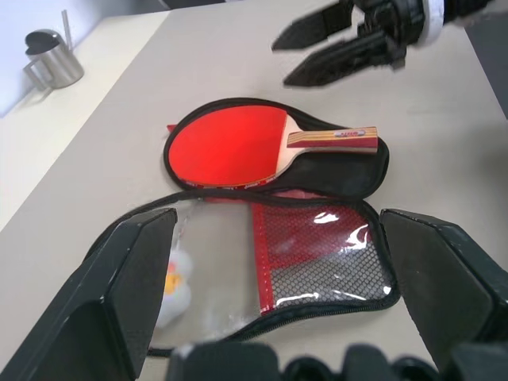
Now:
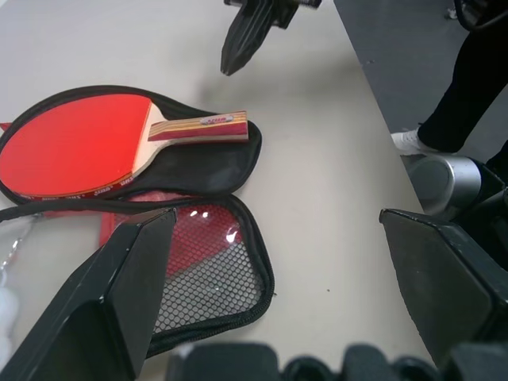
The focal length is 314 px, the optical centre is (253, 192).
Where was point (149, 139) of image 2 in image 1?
[288, 146]
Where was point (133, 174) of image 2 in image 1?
[276, 174]
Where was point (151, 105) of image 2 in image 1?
[287, 117]
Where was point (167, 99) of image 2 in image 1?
[300, 112]
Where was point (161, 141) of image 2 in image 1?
[298, 148]
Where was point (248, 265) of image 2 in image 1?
[377, 262]
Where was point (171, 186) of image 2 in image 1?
[310, 187]
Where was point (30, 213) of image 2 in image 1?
[194, 197]
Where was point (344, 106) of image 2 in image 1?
[471, 127]
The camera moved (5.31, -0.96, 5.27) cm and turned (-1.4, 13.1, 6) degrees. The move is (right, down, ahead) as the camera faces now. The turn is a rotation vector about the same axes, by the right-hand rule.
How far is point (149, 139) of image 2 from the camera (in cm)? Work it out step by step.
Same point in image 1: (288, 146)
Lens distortion: small
Without the rotation = (288, 146) rotated by (1.4, -13.1, -6) degrees = (211, 138)
Parallax in x = 211 - 149 = 62 px
Pixels from centre = 211 - 253 = -42 px
Depth = (focal length * move right - pixels from centre * move ahead) / parallax = (314 * 5.31 - (-42) * 5.27) / 62 = (1667.34 - (-221.34)) / 62 = 1888.68 / 62 = 30.5 cm
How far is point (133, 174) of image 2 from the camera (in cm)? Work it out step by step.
Same point in image 1: (276, 174)
Lens distortion: small
Without the rotation = (276, 174) rotated by (1.4, -13.1, -6) degrees = (201, 168)
Parallax in x = 201 - 133 = 68 px
Pixels from centre = 201 - 253 = -52 px
Depth = (focal length * move right - pixels from centre * move ahead) / parallax = (314 * 5.31 - (-52) * 5.27) / 68 = (1667.34 - (-274.04)) / 68 = 1941.38 / 68 = 28.5 cm
